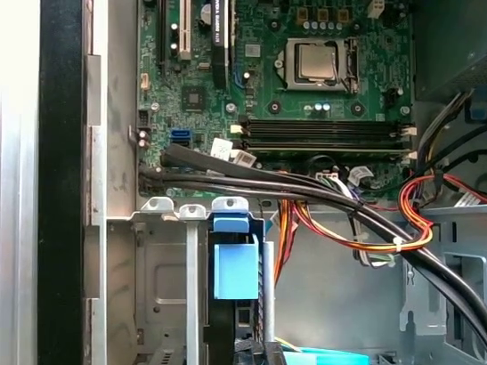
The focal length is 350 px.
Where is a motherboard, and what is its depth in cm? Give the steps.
Pixel: (301, 82)
Opposite edges: (139, 93), (410, 93)
Apparent size = 410 - 139 = 271 px
Actual size ≈ 24.3 cm
Distance = focal length * actual size / apparent size = 350 * 24.3 / 271 = 31.4 cm
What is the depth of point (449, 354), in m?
0.265
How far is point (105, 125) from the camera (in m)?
0.158
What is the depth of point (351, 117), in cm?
31.2
